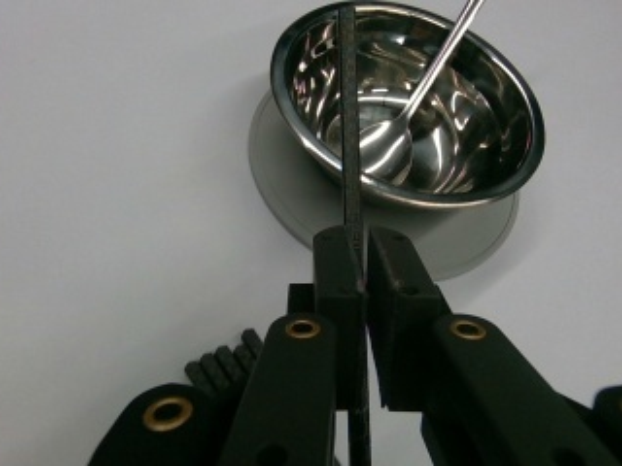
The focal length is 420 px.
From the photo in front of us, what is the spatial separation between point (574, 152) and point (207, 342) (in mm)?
264

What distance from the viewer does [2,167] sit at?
20.3cm

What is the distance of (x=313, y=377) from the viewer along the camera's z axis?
60 mm

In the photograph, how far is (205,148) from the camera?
0.229 m

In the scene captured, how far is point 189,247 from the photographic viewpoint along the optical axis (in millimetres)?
199

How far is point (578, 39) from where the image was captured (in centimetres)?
35.1

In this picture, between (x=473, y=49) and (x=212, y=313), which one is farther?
(x=473, y=49)

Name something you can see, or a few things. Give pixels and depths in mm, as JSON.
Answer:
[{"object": "spoon", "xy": [414, 103], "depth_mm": 232}, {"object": "steel bowl", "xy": [502, 92], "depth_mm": 227}]

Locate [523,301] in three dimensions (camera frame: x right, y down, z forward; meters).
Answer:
(0.110, 0.036, 0.214)

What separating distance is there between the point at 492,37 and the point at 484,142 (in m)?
0.155

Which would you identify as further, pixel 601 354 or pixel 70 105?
pixel 70 105

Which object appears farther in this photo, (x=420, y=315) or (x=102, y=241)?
(x=102, y=241)

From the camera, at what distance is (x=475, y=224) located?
0.227 metres

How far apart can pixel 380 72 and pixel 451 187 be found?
8.3 cm

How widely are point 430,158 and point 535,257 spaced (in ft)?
0.262

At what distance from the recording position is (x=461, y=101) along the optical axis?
241 mm

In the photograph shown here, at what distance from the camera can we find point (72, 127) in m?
0.222

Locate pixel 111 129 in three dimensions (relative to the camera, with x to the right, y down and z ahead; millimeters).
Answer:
(-105, -55, 225)
